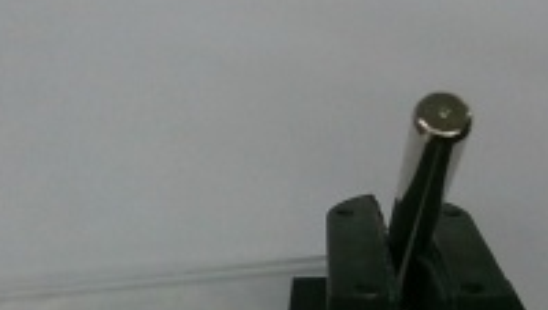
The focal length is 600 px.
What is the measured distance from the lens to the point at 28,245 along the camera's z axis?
12.9 cm

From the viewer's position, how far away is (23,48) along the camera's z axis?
0.529 feet

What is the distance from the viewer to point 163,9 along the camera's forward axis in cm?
16.6

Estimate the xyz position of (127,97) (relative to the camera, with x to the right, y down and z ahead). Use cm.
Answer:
(-3.5, -1.3, 15.0)

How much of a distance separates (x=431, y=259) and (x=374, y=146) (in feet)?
0.186

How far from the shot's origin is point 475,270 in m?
0.077

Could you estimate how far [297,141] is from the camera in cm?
13.9

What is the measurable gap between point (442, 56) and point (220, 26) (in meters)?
0.058

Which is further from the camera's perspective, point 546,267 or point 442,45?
point 442,45

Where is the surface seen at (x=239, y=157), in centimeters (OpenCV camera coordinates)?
(-0.7, 0.1, 13.8)

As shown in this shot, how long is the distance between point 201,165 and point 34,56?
5.6cm

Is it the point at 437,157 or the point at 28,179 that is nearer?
the point at 437,157

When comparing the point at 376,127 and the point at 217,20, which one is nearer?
the point at 376,127

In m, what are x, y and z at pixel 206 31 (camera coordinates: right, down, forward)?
(-0.017, -0.032, 0.161)

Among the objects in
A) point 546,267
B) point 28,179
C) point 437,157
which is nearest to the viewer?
point 437,157

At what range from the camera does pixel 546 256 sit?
0.119m

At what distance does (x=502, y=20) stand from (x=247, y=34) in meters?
0.068

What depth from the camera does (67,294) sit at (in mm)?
123

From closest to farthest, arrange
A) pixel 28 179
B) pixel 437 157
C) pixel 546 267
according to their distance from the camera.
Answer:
pixel 437 157, pixel 546 267, pixel 28 179

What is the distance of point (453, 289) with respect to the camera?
0.073 metres

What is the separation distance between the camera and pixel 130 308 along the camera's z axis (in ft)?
0.393

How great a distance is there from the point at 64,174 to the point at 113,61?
3.3 centimetres

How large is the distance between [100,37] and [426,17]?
0.279ft
